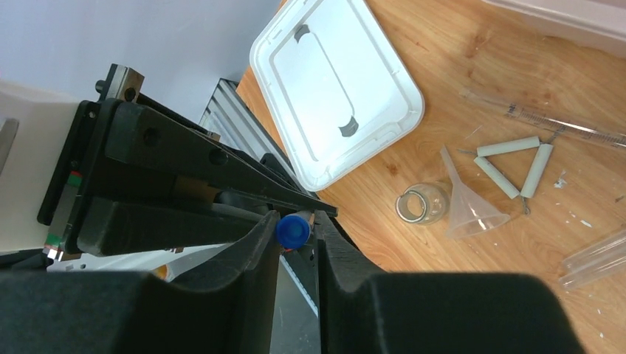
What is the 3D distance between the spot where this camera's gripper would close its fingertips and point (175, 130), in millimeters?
65

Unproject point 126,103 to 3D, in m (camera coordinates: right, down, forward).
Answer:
(-0.069, -0.027, 0.119)

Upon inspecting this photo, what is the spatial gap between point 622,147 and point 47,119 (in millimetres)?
396

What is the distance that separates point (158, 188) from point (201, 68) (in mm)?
528

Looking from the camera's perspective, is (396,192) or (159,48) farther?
(159,48)

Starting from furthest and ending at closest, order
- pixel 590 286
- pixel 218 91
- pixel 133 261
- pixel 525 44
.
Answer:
pixel 218 91 > pixel 133 261 > pixel 525 44 > pixel 590 286

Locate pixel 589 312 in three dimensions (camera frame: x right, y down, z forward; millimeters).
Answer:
(257, 126, 289)

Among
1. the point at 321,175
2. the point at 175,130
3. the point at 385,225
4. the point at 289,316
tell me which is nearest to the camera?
the point at 175,130

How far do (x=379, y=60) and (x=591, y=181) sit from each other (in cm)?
26.2

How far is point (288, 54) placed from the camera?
523mm

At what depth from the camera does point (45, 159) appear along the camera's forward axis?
0.372 feet

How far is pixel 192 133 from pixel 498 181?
0.312 m

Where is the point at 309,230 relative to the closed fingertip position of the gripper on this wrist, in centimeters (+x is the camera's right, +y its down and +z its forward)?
(0.6, 0.2, -2.4)

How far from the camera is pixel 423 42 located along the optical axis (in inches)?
15.08

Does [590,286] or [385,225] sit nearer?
[590,286]

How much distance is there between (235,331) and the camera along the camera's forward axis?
0.201ft

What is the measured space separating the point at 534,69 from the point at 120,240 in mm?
376

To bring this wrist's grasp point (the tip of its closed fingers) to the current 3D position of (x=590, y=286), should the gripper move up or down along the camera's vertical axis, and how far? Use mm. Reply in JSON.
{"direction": "down", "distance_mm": 83}

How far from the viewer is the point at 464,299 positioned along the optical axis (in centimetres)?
3.2

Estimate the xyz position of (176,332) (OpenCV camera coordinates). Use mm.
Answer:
(-18, 21, 43)

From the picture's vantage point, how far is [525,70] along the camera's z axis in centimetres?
31.7

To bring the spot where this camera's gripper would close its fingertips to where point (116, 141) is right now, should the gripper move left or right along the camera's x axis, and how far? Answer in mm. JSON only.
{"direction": "left", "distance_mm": 66}

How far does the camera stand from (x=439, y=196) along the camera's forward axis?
32.7 cm

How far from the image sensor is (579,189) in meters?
0.292

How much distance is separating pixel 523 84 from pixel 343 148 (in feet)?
0.727

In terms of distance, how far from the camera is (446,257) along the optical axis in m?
0.370

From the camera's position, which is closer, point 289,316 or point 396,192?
point 396,192
